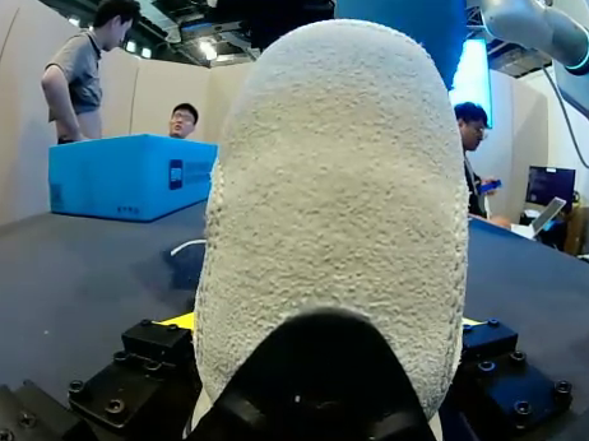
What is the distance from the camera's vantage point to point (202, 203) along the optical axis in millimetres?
591

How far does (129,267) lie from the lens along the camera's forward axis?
0.739ft

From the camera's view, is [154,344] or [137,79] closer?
[154,344]

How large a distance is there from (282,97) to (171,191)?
18.48 inches

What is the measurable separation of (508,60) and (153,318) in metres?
5.515

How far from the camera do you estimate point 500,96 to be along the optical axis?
5.651 ft

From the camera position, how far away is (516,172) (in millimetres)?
1875

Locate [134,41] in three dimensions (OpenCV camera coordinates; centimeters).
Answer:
(-328.2, -340.7, 373.4)

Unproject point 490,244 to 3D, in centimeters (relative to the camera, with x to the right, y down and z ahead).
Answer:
(28.3, 3.9, 31.7)

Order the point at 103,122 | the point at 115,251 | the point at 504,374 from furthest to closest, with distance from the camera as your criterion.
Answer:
the point at 103,122, the point at 115,251, the point at 504,374

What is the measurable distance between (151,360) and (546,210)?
166.5cm

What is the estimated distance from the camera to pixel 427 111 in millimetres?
57

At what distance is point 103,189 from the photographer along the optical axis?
38.6 cm

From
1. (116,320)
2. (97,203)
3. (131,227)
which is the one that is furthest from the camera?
(97,203)

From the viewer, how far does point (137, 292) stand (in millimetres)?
181

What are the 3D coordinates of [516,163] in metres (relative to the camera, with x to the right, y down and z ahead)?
(2.077, -0.512, 1.857)

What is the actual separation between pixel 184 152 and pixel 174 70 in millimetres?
2413

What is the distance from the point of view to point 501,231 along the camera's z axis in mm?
381

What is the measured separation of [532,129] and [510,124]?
0.368m

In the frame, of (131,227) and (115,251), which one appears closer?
(115,251)

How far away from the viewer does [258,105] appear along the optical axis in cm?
6.1

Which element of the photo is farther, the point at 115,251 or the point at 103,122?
the point at 103,122

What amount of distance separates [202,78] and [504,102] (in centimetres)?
302.4
